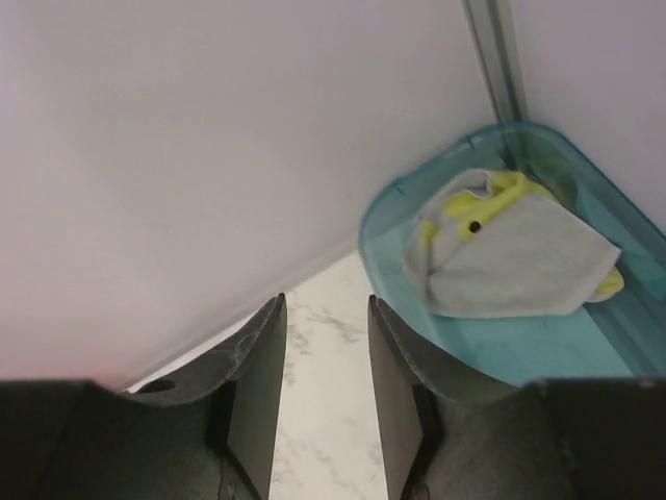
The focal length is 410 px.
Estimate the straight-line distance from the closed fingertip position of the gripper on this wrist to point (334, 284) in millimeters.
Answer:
451

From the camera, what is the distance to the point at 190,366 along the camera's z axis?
8.8 cm

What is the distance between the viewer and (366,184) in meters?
0.52

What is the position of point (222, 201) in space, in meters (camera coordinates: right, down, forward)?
(-0.125, -0.057, 0.468)

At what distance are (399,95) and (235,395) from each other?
1.357 ft

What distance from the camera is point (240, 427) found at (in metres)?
0.08

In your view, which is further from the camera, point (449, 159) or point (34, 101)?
point (449, 159)

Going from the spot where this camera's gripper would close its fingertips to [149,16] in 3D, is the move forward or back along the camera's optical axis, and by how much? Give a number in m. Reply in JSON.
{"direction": "forward", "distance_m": 0.154}

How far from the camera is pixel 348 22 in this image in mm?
353

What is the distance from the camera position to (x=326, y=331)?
0.57 metres

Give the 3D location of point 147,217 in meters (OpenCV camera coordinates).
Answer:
(-0.206, -0.038, 0.454)

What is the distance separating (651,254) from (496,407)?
405 mm

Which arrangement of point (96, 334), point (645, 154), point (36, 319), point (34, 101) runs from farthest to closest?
point (96, 334) > point (36, 319) > point (34, 101) > point (645, 154)

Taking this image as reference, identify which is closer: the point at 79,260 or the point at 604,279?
the point at 604,279

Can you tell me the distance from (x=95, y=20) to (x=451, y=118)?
1.188ft

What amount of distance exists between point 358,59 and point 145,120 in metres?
0.20

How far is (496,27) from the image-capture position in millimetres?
385

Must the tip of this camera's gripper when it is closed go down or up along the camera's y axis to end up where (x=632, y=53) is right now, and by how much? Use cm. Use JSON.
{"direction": "up", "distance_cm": 14.4}

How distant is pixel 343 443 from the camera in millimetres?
498

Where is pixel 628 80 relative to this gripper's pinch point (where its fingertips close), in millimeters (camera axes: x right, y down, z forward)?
(202, -135, 122)

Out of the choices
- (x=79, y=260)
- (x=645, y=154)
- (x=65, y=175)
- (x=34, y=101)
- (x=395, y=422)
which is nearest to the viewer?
(x=395, y=422)

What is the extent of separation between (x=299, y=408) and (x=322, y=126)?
1.198 ft

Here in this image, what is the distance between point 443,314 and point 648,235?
21.3cm

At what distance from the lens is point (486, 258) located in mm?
470

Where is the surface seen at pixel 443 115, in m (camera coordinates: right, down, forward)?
(0.130, -0.157, 0.469)

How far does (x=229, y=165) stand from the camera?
0.43m
